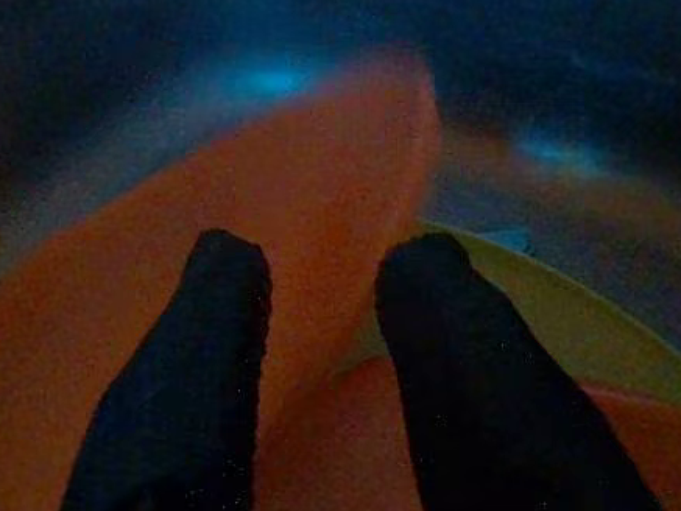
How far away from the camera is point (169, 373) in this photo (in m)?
0.065

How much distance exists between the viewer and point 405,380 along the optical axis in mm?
78

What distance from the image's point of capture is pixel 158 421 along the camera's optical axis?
6.0 centimetres

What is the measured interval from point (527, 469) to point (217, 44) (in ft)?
0.938

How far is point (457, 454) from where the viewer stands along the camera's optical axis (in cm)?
6.8

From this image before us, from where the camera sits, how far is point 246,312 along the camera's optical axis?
80mm

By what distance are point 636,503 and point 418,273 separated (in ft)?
0.124

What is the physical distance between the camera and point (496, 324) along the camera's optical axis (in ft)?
0.254

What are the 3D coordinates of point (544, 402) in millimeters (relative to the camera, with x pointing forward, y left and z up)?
(67, -21, -15)

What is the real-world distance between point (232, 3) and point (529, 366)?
0.271 metres

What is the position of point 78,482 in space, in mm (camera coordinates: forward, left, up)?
(58, 25, -21)

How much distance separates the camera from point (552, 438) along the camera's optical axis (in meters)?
0.064

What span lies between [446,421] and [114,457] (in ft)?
0.114

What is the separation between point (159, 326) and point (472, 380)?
37 millimetres

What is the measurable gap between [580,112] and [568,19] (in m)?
0.045

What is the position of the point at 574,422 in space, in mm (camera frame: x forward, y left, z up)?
(66, -23, -17)

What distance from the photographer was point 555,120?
29.0 cm

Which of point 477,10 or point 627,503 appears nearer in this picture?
point 627,503

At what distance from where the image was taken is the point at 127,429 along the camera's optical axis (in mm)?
60
